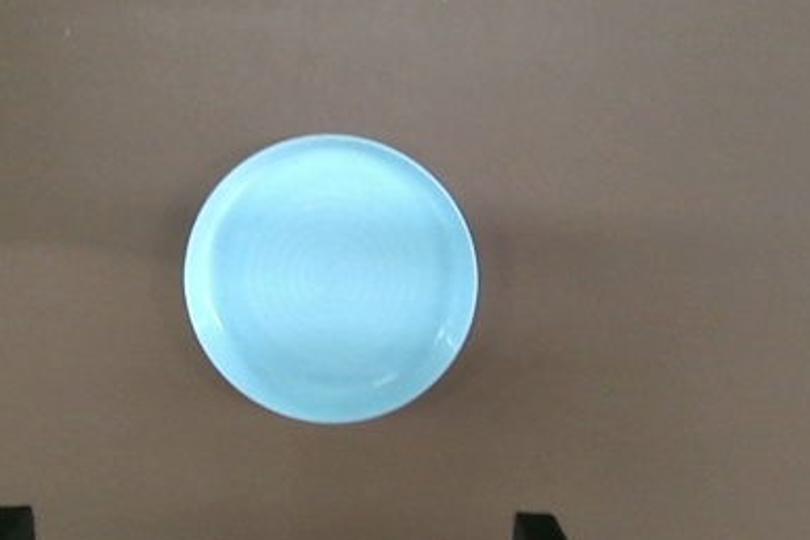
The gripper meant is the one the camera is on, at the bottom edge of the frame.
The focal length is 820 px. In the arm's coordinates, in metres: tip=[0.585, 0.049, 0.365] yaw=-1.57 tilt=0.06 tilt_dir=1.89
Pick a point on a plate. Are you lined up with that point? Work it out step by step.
Plate: pixel (328, 270)
Going straight down, the gripper lands at: (347, 252)
Error right in the image ~ -0.012 m
Error up in the image ~ -0.012 m
Image right, in the arm's axes = (cos(yaw), sin(yaw)) = (cos(-1.57), sin(-1.57)) = (0.001, -1.000)
Image up, in the arm's axes = (-sin(yaw), cos(yaw)) = (1.000, 0.001)
Move = error right * image right + error up * image up = -0.012 * (0.001, -1.000) + (-0.012) * (1.000, 0.001) = (-0.012, 0.012) m
New position = tip + move = (0.585, 0.049) + (-0.012, 0.012) = (0.573, 0.061) m
Length of the move = sqrt((-0.012)**2 + 0.012**2) = 0.017 m
Lined up (within 0.02 m)? 0.017 < 0.02, so yes
